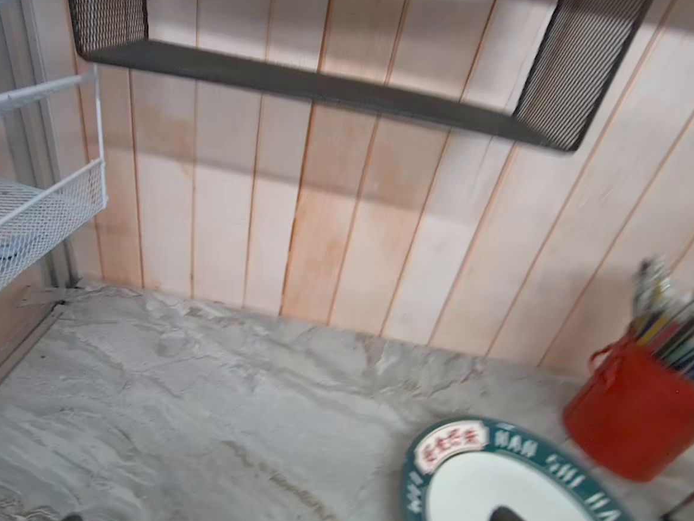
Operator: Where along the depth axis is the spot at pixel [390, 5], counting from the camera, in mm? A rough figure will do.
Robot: 389
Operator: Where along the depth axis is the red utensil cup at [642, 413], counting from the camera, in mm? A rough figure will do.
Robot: 391
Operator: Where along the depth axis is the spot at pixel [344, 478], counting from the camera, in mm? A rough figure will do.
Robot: 335
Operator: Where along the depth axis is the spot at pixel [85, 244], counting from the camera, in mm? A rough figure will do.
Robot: 470
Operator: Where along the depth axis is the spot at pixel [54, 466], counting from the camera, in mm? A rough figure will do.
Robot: 271
